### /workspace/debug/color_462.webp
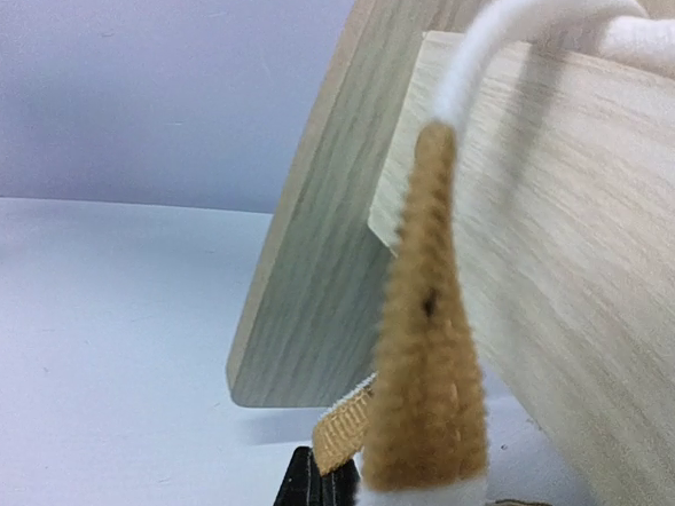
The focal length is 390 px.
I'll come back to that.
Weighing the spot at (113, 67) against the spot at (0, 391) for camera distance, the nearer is the spot at (0, 391).
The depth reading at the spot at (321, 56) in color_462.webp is 40.5 cm.
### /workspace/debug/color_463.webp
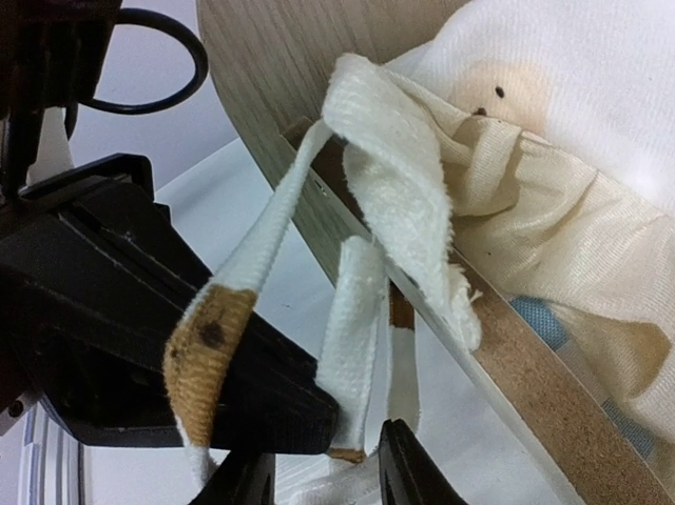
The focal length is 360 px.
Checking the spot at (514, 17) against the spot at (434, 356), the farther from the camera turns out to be the spot at (434, 356).
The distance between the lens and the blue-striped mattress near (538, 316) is 8.6 cm.
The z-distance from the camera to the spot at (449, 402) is 16.1 cm.
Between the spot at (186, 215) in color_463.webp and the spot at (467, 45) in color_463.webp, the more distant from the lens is the spot at (186, 215) in color_463.webp.
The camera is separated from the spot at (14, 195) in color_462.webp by 31.1 cm.
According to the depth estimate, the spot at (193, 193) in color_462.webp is 40.8 cm from the camera.
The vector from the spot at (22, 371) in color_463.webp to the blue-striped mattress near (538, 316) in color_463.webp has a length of 13.7 cm.
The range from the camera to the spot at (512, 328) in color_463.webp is 6.3 cm.
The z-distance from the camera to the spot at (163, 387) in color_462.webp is 15.8 cm.
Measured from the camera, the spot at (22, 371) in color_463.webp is 6.6 cm away.
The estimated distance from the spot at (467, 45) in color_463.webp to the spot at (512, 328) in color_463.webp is 6.9 cm.
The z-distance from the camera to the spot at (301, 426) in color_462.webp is 16.1 cm.
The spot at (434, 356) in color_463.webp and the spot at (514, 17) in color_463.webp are 16.0 cm apart.
